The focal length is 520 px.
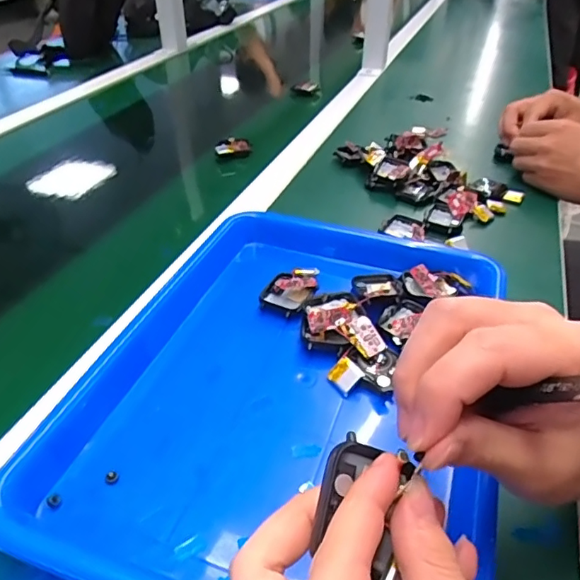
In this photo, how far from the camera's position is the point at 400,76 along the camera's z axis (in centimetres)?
93.0

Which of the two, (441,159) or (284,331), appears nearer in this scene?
(284,331)

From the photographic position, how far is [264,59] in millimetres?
2077

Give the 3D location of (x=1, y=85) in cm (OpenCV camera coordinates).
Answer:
(-48.9, -34.7, 87.3)

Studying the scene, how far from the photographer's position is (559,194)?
564mm

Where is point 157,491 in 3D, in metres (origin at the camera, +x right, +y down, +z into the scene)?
(-0.075, 0.114, 0.292)

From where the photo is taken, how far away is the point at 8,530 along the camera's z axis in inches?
9.72

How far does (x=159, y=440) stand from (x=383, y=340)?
166mm

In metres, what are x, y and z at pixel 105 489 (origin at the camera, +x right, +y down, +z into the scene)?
(-0.104, 0.113, 0.291)

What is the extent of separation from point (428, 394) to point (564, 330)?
5.6 cm

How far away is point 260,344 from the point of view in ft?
1.266

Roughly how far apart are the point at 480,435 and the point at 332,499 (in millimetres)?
57

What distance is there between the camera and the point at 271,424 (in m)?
0.326

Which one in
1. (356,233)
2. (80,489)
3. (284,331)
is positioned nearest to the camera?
(80,489)

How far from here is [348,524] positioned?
158 millimetres

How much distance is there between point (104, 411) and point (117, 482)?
0.051m

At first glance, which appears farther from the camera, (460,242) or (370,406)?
(460,242)

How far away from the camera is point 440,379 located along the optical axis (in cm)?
17.5

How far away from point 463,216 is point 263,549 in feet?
1.411

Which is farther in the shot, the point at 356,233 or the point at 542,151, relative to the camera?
the point at 542,151

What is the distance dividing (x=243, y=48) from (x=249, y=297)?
6.163 ft

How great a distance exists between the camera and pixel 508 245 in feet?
1.662

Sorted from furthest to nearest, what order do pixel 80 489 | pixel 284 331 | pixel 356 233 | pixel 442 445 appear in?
pixel 356 233 → pixel 284 331 → pixel 80 489 → pixel 442 445
